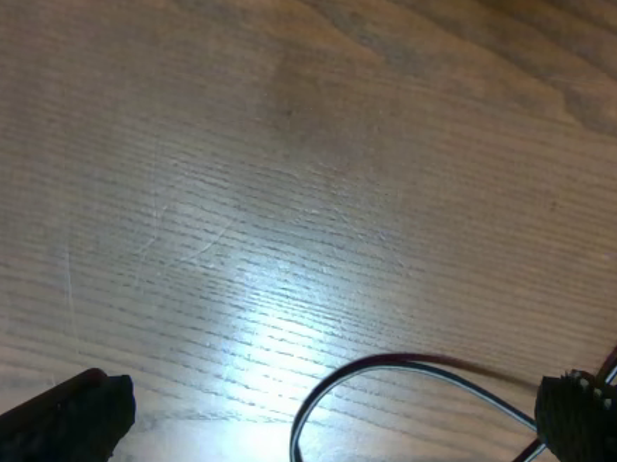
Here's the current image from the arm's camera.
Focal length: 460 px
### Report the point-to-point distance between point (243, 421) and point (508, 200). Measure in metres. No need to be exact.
The segment joining point (243, 421) and point (508, 200) has a length of 0.17 metres.

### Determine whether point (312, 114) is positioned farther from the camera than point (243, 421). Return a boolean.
False

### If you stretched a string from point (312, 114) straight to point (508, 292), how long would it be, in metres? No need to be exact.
In the real scene, point (312, 114) and point (508, 292) are separated by 0.12 metres, point to point.

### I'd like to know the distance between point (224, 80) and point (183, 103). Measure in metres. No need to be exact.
The distance of point (224, 80) from point (183, 103) is about 0.02 metres.

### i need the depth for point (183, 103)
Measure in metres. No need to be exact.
Measured from the camera, point (183, 103) is 0.19 metres away.

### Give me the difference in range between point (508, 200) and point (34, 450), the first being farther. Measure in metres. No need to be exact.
The depth offset of point (508, 200) relative to point (34, 450) is 0.13 metres.

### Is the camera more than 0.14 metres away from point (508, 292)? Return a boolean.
True

